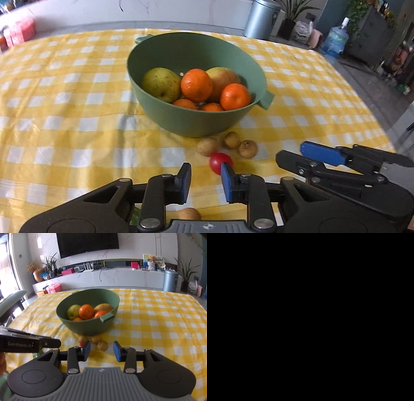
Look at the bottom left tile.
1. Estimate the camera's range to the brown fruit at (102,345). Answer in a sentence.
The brown fruit at (102,345) lies at roughly 22.6 centimeters from the camera.
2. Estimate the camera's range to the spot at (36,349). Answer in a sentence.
The spot at (36,349) lies at roughly 10.7 centimeters from the camera.
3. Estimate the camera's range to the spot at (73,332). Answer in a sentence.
The spot at (73,332) lies at roughly 29.9 centimeters from the camera.
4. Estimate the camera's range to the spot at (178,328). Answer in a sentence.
The spot at (178,328) lies at roughly 24.9 centimeters from the camera.
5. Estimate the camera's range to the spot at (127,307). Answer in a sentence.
The spot at (127,307) lies at roughly 37.3 centimeters from the camera.
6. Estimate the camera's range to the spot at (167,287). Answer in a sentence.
The spot at (167,287) lies at roughly 121.8 centimeters from the camera.
